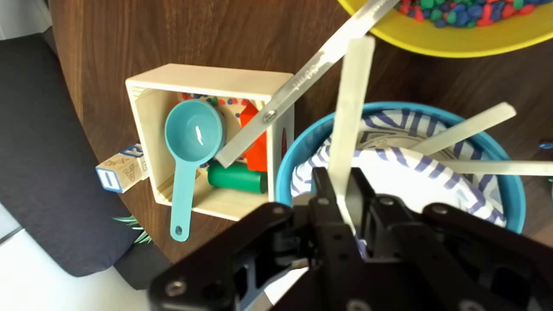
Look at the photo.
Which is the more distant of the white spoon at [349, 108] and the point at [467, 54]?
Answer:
point at [467, 54]
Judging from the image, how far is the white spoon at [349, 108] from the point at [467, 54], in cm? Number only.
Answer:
8.9
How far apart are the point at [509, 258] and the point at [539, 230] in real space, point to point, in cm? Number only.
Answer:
24.6
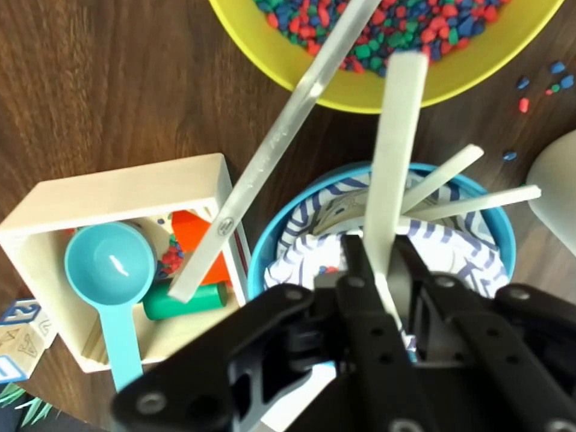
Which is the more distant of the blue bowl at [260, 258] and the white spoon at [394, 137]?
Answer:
blue bowl
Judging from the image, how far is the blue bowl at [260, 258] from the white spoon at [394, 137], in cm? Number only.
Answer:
15.6
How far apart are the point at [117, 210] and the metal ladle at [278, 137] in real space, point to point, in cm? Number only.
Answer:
10.8
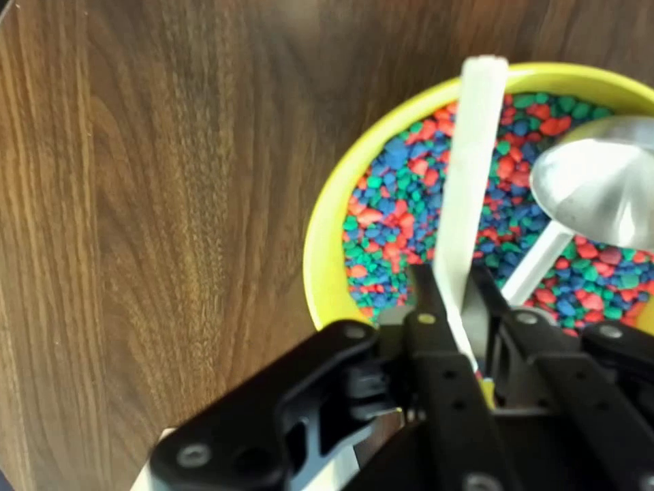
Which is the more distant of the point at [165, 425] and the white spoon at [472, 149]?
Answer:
point at [165, 425]
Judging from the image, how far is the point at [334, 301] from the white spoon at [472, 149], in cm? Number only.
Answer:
11.9
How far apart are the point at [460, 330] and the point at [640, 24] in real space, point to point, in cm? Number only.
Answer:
16.9
